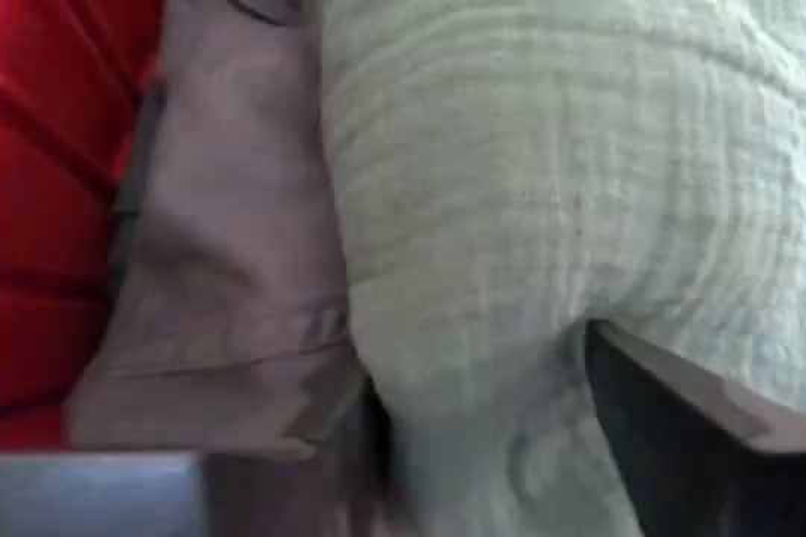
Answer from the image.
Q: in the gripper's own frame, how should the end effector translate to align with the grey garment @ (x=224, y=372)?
61 millimetres left; 6 millimetres down
